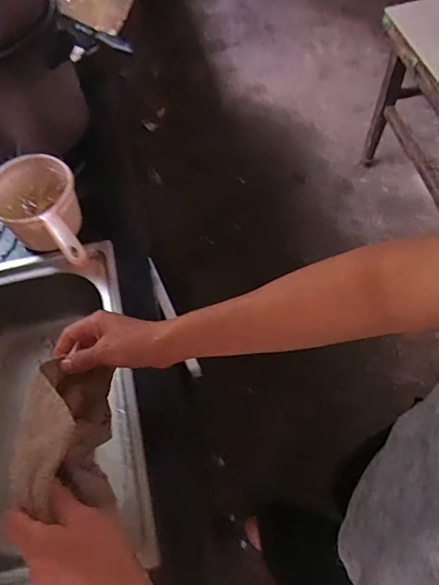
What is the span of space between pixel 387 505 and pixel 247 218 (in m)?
1.38

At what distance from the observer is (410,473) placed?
12.89 inches

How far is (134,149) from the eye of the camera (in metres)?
1.72

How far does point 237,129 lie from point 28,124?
1187 mm

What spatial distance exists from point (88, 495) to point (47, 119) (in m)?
0.68

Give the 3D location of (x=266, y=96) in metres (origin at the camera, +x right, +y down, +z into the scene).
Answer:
(0.188, -0.829, 1.912)

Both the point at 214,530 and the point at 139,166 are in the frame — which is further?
the point at 139,166

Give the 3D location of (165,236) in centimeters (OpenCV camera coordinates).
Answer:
(-20.3, -20.4, 161.3)

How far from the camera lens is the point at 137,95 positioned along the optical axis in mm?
1848

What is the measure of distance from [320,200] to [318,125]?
0.31m

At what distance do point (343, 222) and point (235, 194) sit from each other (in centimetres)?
40.4

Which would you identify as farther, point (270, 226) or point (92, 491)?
point (270, 226)

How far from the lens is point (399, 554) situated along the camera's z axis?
0.940 ft

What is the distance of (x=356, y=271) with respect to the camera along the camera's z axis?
0.40 metres

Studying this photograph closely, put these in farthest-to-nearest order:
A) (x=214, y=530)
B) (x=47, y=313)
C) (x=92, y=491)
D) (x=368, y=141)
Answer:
(x=368, y=141) > (x=214, y=530) > (x=47, y=313) > (x=92, y=491)

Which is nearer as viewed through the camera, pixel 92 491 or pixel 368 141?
pixel 92 491

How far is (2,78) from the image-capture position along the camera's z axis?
0.69 metres

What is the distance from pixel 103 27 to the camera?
3.186ft

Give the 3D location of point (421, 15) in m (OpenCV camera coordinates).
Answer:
(0.506, -0.705, 1.188)

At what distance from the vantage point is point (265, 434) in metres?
1.38

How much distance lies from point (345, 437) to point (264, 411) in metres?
0.24

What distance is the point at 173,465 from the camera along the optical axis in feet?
4.28

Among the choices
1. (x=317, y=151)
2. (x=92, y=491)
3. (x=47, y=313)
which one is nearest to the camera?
(x=92, y=491)
